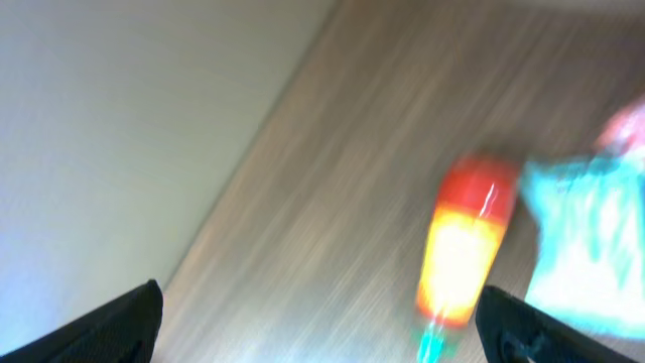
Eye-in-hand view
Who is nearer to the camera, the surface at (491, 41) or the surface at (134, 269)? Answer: the surface at (491, 41)
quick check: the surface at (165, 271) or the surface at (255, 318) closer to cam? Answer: the surface at (255, 318)
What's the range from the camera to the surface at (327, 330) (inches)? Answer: 13.9 inches
